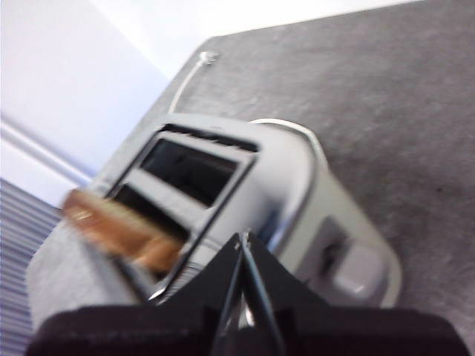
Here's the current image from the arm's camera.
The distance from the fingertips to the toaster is 12.7 cm.
